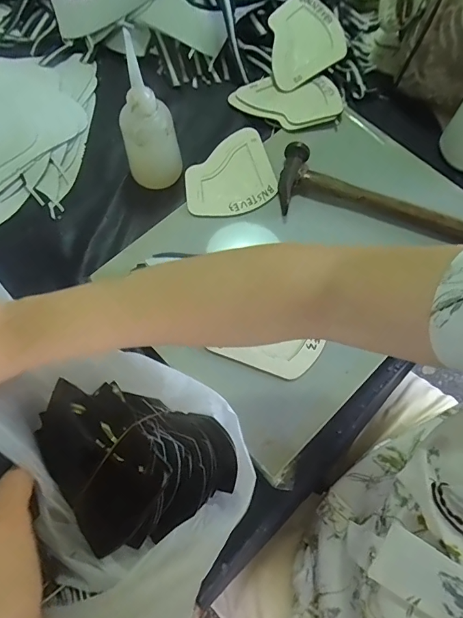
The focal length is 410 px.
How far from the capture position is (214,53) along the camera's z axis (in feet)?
1.851

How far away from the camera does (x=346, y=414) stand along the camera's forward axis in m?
0.419

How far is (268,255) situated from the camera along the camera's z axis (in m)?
0.265

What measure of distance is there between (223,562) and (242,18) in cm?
66.7

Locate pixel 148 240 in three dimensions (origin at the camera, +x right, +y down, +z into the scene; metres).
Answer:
(-0.095, -0.079, 0.466)

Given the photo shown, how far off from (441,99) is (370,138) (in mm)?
129

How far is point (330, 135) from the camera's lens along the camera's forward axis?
54.8 cm

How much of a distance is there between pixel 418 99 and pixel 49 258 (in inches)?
21.86

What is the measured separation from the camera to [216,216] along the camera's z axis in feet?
1.584

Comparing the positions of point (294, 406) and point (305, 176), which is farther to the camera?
point (305, 176)

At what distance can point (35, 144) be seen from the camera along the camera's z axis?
0.516 metres

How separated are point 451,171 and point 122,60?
482 mm

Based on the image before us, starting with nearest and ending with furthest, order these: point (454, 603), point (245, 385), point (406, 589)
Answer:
point (454, 603), point (406, 589), point (245, 385)

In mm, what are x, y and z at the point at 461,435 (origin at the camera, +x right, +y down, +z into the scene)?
(140, 77, 248)

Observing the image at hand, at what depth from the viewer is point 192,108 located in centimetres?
57.6

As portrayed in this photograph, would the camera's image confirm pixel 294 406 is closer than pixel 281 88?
Yes

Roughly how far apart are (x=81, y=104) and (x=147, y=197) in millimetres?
176

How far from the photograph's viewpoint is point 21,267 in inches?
18.64

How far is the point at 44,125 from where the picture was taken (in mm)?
525

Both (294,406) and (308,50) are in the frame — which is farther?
(308,50)

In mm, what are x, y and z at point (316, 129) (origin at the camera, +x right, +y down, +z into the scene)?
(113, -239, 541)

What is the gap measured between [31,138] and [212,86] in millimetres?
261

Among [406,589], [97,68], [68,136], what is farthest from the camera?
[97,68]
